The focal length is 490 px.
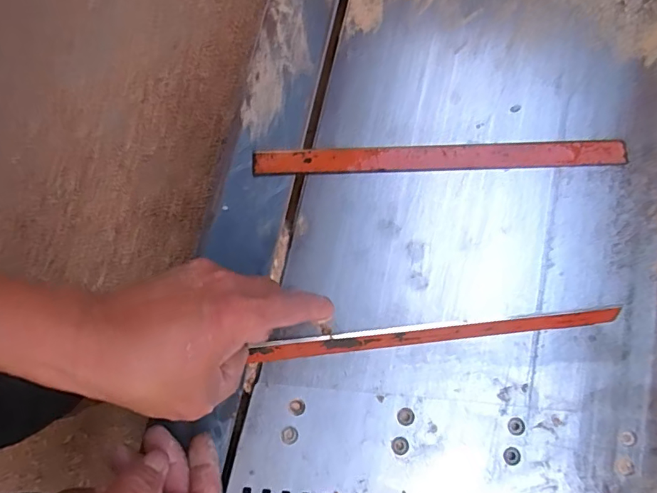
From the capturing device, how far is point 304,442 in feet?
1.17

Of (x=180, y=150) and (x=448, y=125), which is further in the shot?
(x=180, y=150)

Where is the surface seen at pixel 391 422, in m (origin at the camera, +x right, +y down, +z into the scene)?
(0.046, 0.129, 0.358)

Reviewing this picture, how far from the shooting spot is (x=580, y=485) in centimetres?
34.7

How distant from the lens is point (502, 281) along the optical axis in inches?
14.95

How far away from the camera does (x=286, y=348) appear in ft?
1.16

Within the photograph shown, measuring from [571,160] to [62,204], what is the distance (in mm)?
1216

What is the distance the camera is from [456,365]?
1.201ft

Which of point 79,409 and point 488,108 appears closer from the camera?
point 488,108

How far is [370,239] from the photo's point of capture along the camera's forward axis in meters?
0.39

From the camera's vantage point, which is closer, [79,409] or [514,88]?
[514,88]

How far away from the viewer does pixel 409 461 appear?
1.155ft

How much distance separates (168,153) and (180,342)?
110.9cm

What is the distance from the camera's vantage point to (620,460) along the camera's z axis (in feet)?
1.15

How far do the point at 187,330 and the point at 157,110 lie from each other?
1.19 m

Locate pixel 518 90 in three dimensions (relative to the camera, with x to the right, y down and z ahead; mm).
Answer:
(162, -133, 417)

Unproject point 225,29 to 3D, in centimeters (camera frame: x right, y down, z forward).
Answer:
(-28.6, -60.1, 135.5)

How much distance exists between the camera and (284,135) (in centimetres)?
40.7

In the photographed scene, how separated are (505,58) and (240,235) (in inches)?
10.75

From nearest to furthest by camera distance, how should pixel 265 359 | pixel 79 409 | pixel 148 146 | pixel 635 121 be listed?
pixel 265 359, pixel 635 121, pixel 79 409, pixel 148 146

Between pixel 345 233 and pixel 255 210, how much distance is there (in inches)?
2.98

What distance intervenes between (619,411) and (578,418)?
3.0 centimetres

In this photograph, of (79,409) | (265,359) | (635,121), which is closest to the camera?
(265,359)
